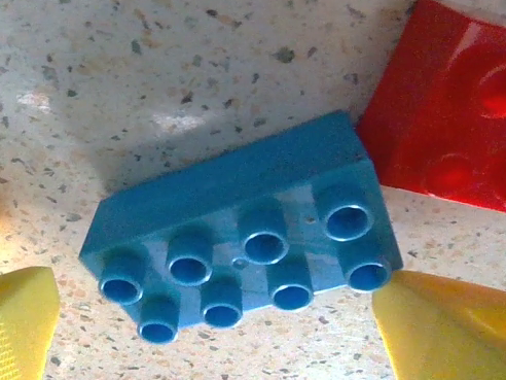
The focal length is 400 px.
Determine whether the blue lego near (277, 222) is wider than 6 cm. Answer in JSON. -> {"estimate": false}
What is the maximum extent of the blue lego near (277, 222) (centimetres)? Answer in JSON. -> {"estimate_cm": 6.1}
